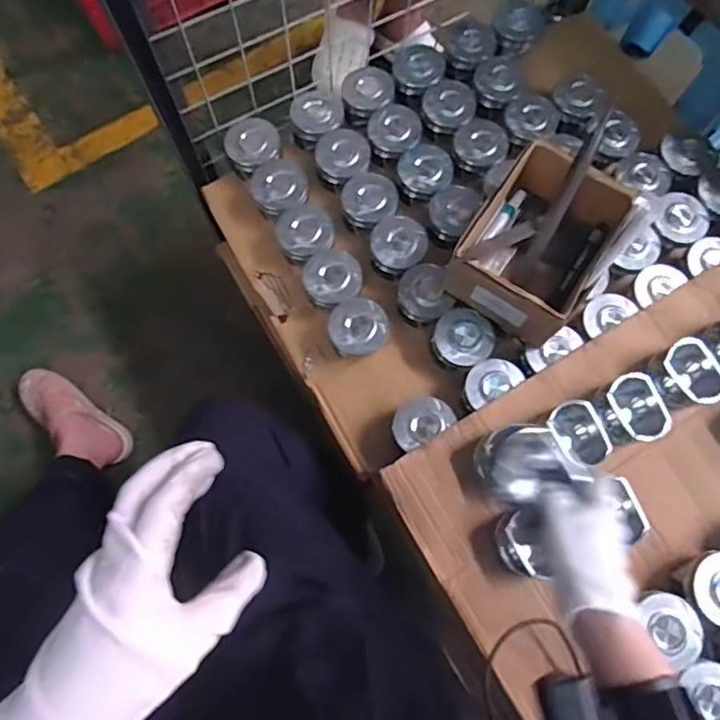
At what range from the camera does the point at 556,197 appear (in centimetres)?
67.4

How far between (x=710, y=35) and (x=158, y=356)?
105.9cm

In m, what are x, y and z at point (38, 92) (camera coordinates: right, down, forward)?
(-0.719, -0.598, 1.250)

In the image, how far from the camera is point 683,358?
2.186ft

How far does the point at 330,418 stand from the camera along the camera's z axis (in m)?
0.73

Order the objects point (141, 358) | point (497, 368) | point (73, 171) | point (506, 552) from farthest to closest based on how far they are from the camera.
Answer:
point (73, 171), point (141, 358), point (497, 368), point (506, 552)

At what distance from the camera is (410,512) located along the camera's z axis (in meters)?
0.64

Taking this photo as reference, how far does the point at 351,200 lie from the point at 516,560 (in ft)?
1.59

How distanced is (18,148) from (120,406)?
0.64 m

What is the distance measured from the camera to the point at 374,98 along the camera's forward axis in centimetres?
78.9

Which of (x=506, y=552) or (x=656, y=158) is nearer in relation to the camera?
(x=506, y=552)

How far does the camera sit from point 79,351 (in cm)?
111.1

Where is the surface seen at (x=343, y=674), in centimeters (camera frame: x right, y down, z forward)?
(-1.3, 24.3, 43.2)

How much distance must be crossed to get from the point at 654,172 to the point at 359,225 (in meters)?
0.40

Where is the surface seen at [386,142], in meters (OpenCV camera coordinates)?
(0.037, -0.300, 0.771)

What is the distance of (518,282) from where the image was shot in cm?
69.7

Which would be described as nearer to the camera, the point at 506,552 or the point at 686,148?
the point at 506,552

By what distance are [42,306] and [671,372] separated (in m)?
1.13

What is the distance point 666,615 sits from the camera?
0.58 m

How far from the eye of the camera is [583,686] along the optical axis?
1.158 ft

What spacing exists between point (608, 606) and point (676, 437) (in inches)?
14.91

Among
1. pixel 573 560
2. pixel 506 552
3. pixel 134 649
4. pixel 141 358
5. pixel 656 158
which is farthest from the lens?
pixel 141 358
